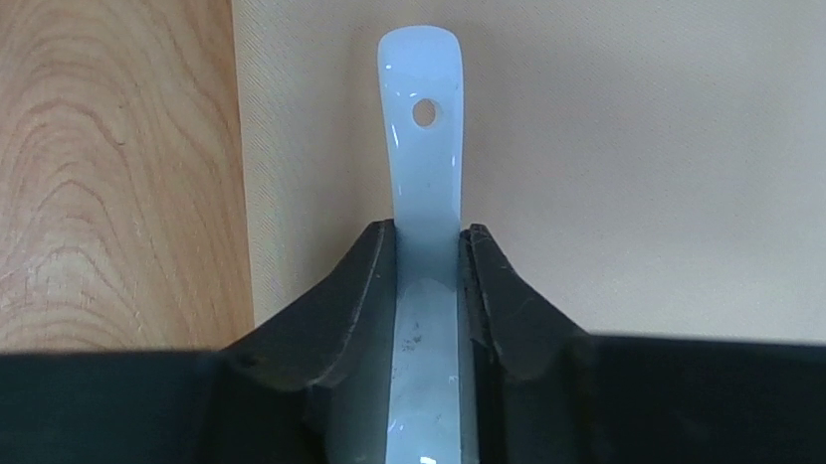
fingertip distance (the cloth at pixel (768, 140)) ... 0.125 m
